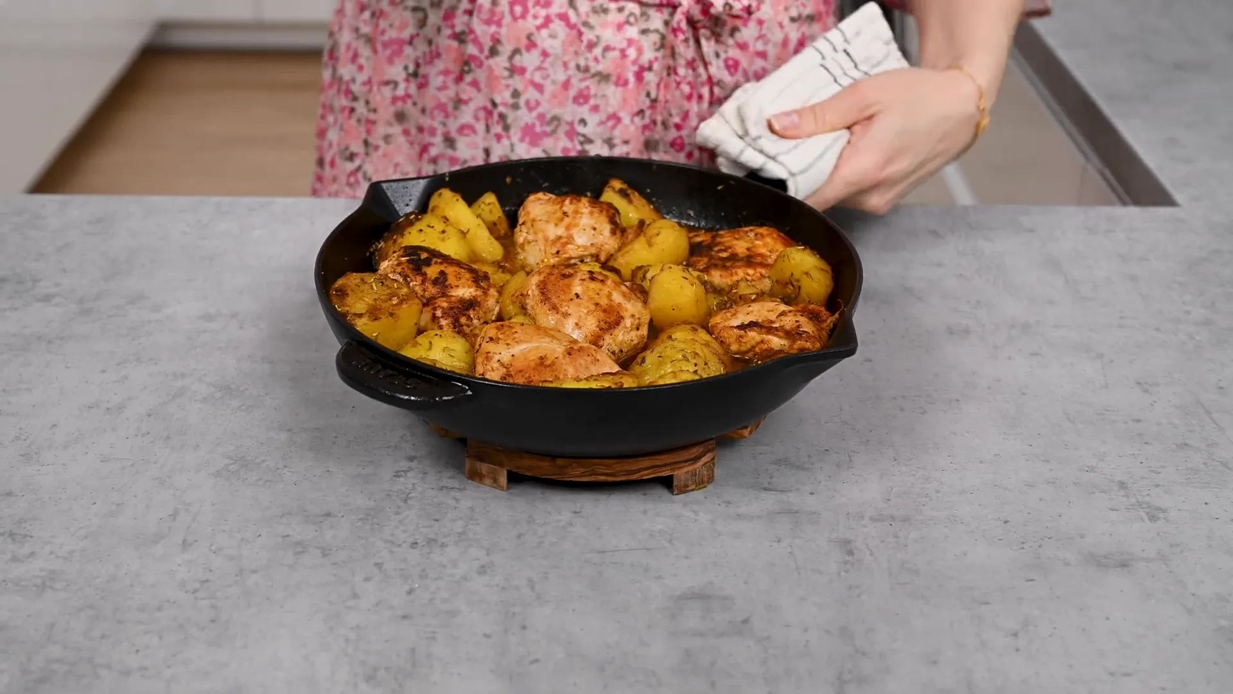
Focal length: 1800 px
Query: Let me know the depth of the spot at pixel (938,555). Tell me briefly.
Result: The camera sees the spot at pixel (938,555) at a depth of 956 millimeters.
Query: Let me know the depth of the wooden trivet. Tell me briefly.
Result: The camera sees the wooden trivet at a depth of 978 millimeters.
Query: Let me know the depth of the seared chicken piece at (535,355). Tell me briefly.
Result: The camera sees the seared chicken piece at (535,355) at a depth of 940 millimeters.
